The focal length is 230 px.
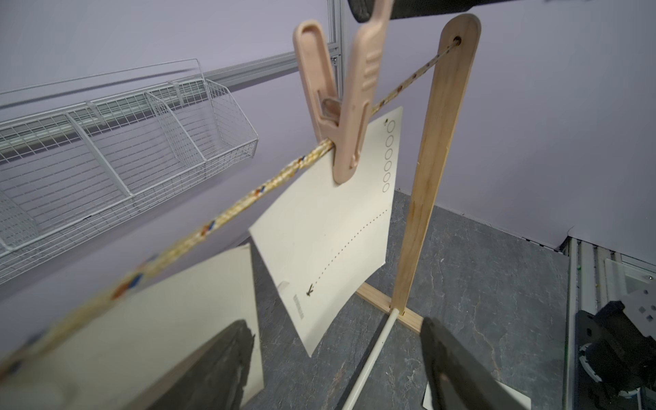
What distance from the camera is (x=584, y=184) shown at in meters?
0.52

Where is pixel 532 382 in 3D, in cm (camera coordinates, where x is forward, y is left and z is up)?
(37.7, -33.1, -27.8)

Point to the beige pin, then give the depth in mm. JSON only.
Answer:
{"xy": [347, 106], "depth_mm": 85}

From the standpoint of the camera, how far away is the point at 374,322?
46.5 centimetres

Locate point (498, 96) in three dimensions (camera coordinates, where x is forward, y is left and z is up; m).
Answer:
(0.532, -0.388, 0.228)

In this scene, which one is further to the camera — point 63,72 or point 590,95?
point 590,95

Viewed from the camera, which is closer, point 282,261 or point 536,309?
point 282,261

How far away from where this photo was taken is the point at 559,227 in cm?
59.4

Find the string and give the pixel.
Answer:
(213, 224)

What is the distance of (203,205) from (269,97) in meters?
0.31

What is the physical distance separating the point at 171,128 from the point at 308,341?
0.48 metres

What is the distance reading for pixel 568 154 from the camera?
1.681 ft

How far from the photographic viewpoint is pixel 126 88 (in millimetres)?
387

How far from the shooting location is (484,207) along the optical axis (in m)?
0.68

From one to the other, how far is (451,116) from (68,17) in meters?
0.52

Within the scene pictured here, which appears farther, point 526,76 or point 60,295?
point 526,76

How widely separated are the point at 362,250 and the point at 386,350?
33.4 cm

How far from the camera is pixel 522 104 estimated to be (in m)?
0.51

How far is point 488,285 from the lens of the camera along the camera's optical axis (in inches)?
20.01
